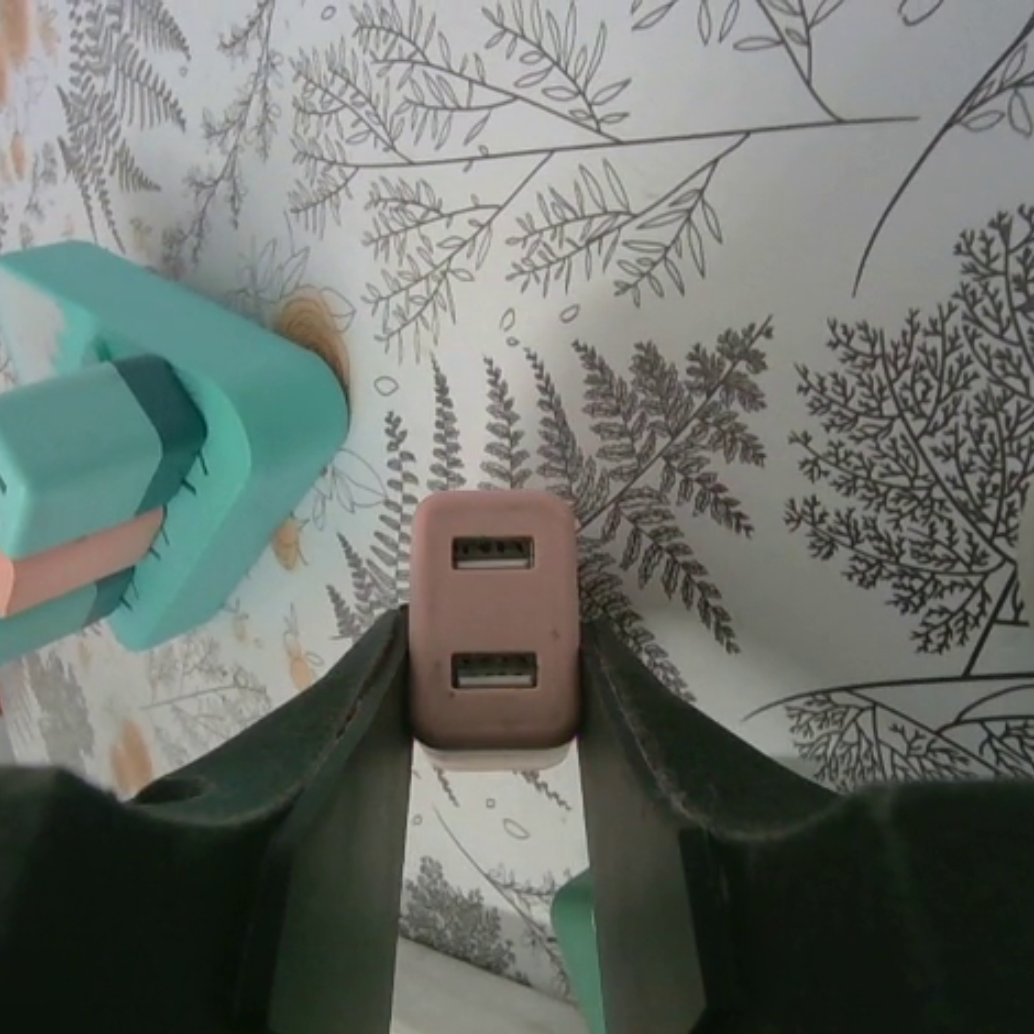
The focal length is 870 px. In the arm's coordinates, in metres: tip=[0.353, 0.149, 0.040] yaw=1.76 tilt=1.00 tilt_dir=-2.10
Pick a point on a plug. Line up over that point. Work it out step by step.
Plug: at (496, 621)
Spot straight below the gripper: (607, 599)
Offset right in the image ≈ 0.013 m (measured in the arm's xy plane; from this camera angle, the point appears left of the landing spot)
Offset up in the image ≈ 0.009 m (measured in the arm's xy plane; from this camera angle, the point appears below the landing spot)
Image right, in the arm's axes = (cos(yaw), sin(yaw)) = (cos(1.76), sin(1.76)) = (-0.188, 0.982)
Image up, in the arm's axes = (-sin(yaw), cos(yaw)) = (-0.982, -0.188)
Move = offset right * image right + offset up * image up = 0.013 * (-0.188, 0.982) + 0.009 * (-0.982, -0.188) = (-0.011, 0.011) m
Goal = tip + move = (0.353, 0.149) + (-0.011, 0.011) = (0.342, 0.160) m
Distance to move = sqrt((-0.011)^2 + 0.011^2) = 0.016 m
Lined up before moving (within 0.02 m)? 0.016 < 0.02, so yes
